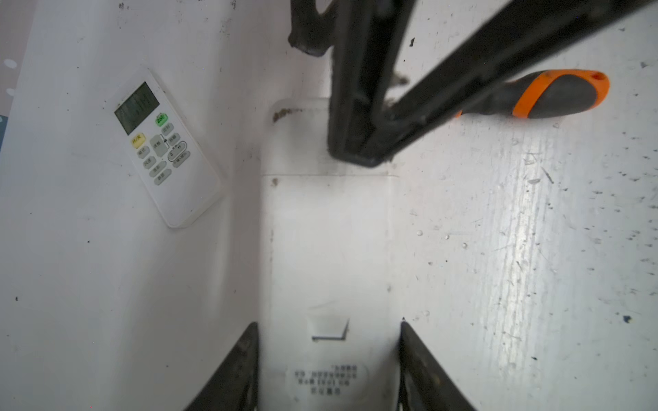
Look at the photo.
the orange-and-black screwdriver seen at (555, 94) vs the white remote control seen at (329, 249) closest: The white remote control.
camera range to the spot at pixel (414, 291): 15.8 centimetres.
closer to camera (the spot at pixel (526, 94) vs the spot at pixel (83, 227)): The spot at pixel (526, 94).
camera-to-spot at pixel (472, 293) distance: 15.2 centimetres.
the orange-and-black screwdriver seen at (555, 94) / the white remote control seen at (329, 249) distance: 15.8 centimetres.
nearest pick (the spot at pixel (486, 27), the spot at pixel (275, 225)): The spot at pixel (486, 27).
depth at the spot at pixel (165, 230): 19.9 centimetres.
